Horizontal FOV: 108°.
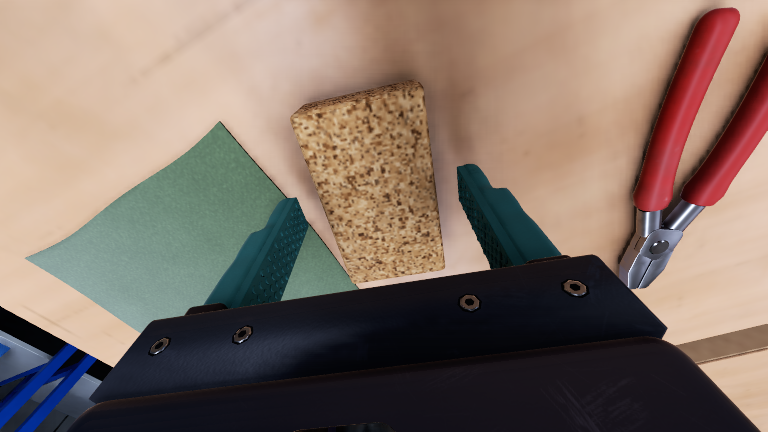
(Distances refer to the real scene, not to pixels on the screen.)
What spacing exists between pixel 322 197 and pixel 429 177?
0.186 ft

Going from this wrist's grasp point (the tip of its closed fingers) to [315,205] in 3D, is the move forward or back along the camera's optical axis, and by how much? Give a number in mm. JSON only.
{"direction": "forward", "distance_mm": 32}

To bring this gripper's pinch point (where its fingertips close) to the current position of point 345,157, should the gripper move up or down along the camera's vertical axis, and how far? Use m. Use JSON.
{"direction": "up", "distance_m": 0.019}

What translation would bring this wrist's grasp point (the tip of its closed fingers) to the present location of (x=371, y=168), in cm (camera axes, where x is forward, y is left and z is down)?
(-1.3, 0.3, -1.4)

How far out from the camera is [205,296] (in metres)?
0.23

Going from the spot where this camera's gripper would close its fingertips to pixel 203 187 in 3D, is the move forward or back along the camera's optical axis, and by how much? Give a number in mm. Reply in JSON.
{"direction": "forward", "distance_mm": 23}

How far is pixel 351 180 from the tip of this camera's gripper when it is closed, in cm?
1.8

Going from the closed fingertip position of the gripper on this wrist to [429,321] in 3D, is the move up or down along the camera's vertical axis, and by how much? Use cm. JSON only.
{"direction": "down", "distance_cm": 3.1}

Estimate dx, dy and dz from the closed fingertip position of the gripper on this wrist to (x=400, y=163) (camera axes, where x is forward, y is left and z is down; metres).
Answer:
(-0.014, -0.011, -0.016)

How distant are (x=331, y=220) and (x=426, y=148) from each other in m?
0.06

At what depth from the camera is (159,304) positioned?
0.764ft

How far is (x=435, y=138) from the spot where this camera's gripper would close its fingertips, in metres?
0.05

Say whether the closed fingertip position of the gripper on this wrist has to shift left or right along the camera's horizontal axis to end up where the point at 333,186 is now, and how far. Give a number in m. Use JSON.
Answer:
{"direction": "left", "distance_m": 0.023}

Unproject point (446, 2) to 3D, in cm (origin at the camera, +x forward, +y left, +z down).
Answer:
(12.7, -2.8, -9.7)

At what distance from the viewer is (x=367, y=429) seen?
1.64 inches

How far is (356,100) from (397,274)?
10.6 cm

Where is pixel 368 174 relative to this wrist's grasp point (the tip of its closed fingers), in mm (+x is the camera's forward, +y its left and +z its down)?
(-11, 5, -11)

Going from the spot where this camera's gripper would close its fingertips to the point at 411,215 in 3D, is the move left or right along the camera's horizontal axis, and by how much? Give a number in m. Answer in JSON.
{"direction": "right", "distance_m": 0.018}

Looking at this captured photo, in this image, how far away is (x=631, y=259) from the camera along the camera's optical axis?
197 mm

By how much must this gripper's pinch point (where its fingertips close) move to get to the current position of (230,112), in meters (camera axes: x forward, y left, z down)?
(0.000, 0.080, -0.046)
